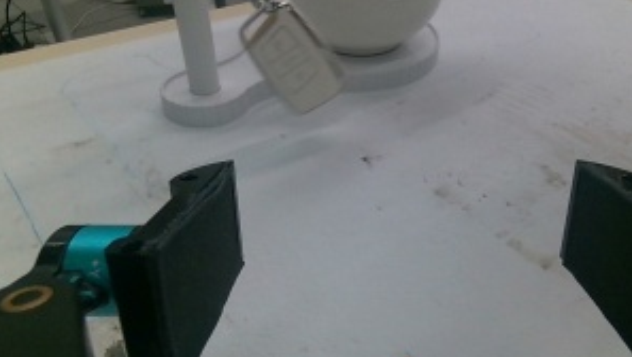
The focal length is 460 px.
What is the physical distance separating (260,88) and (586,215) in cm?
27.4

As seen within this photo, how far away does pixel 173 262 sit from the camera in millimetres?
76

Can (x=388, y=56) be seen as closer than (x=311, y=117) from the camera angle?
No

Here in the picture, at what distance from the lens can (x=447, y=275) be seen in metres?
0.219

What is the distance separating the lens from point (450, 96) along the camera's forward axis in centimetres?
35.0

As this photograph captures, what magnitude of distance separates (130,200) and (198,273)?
7.60 inches

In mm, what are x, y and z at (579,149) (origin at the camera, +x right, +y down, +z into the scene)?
(179, -20, 297)

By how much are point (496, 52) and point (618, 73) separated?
0.108 metres

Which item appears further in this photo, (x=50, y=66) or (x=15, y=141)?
(x=50, y=66)

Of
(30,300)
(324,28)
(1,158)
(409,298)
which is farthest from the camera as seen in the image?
(324,28)

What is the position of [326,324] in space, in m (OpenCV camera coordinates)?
(0.005, 0.063, 0.200)

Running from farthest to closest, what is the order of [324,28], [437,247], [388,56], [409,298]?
[388,56], [324,28], [437,247], [409,298]

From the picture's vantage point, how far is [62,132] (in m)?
0.310

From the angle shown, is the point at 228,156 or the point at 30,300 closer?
the point at 30,300

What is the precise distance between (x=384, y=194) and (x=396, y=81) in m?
0.129

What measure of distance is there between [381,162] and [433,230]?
0.062 meters

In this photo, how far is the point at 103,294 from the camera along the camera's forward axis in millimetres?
81

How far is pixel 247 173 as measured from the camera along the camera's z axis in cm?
27.9

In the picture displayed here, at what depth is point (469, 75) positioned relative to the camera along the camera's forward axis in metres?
0.377

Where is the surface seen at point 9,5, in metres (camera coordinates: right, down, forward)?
(-1.323, -0.753, 2.149)

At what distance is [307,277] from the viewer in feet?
0.720

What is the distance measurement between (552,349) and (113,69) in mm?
357

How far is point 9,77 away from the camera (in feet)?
1.200
